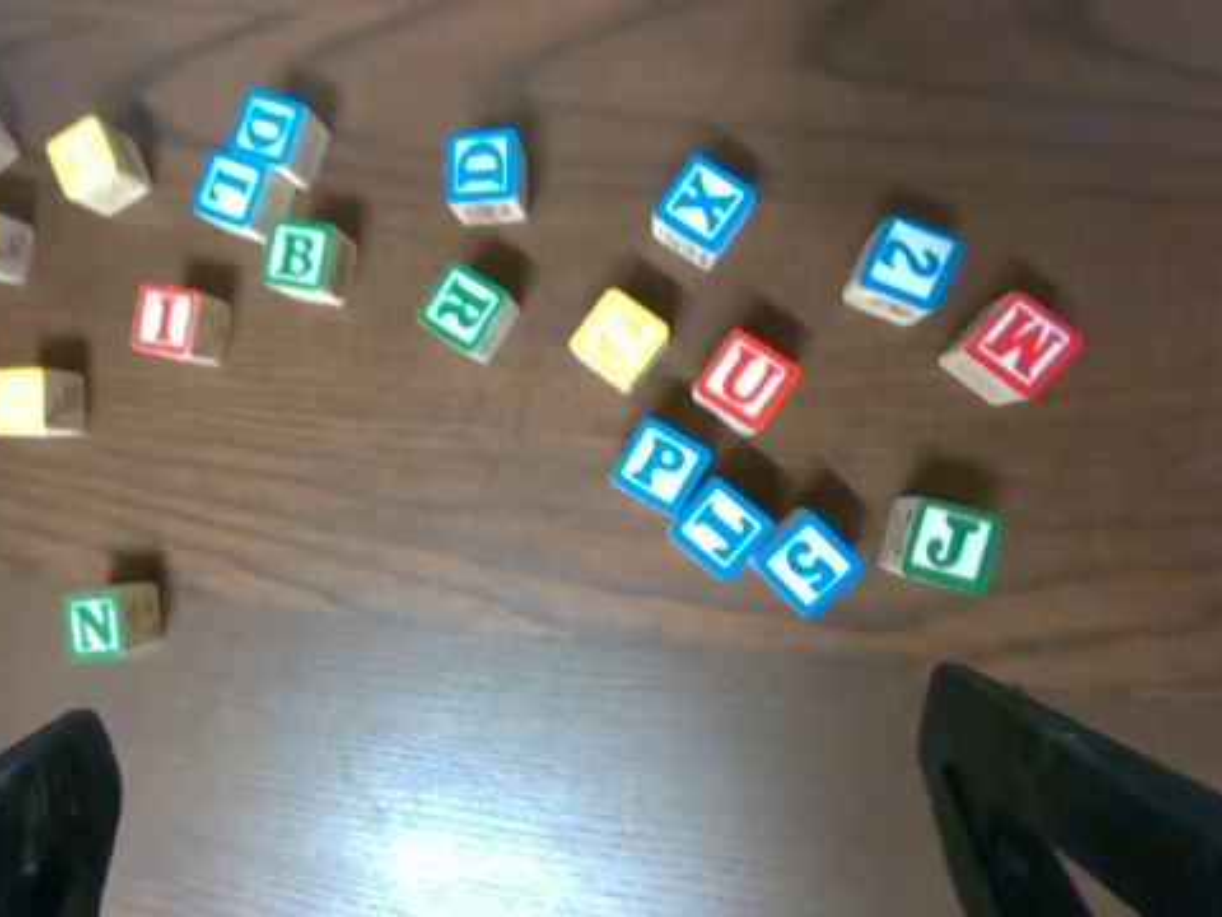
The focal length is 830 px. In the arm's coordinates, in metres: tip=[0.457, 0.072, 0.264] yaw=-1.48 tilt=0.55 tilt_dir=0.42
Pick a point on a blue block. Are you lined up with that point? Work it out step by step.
Blue block: at (721, 526)
Where the gripper would land: (617, 588)
Error right in the picture ~ 0.042 m
Error up in the picture ~ 0.026 m
Picture right, in the arm's axes = (cos(yaw), sin(yaw)) = (cos(-1.48), sin(-1.48)) = (0.091, -0.996)
Picture up, in the arm's axes = (-sin(yaw), cos(yaw)) = (0.996, 0.091)
Move = error right * picture right + error up * picture up = 0.042 * (0.091, -0.996) + 0.026 * (0.996, 0.091) = (0.030, -0.039) m
Target = tip + move = (0.457, 0.072) + (0.030, -0.039) = (0.487, 0.033) m
Distance to move = sqrt(0.030**2 + (-0.039)**2) = 0.049 m
Lined up (within 0.02 m)? 0.049 >= 0.02, so no
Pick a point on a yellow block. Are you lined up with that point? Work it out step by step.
Yellow block: at (619, 340)
Where the gripper would land: (617, 588)
Error right in the picture ~ 0.004 m
Error up in the picture ~ 0.101 m
Picture right, in the arm's axes = (cos(yaw), sin(yaw)) = (cos(-1.48), sin(-1.48)) = (0.091, -0.996)
Picture up, in the arm's axes = (-sin(yaw), cos(yaw)) = (0.996, 0.091)
Move = error right * picture right + error up * picture up = 0.004 * (0.091, -0.996) + 0.101 * (0.996, 0.091) = (0.101, 0.005) m
Target = tip + move = (0.457, 0.072) + (0.101, 0.005) = (0.558, 0.077) m
Distance to move = sqrt(0.101**2 + 0.005**2) = 0.101 m
Lined up (within 0.02 m)? 0.101 >= 0.02, so no
